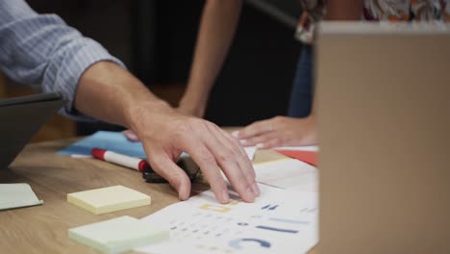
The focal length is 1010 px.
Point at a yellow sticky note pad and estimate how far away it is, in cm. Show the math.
Location: (109, 199)
Opposite edges: (67, 200), (150, 198)
Span in the image = sqrt((150 - 67)^2 + (200 - 198)^2) = 83 px
Physical span: about 10.2 cm
Distance from the camera = focal length * physical span / span in the image = 1010 * 10.2 / 83 = 124.1 cm
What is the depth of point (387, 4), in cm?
177.5
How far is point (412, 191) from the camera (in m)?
0.998
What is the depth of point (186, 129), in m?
1.340
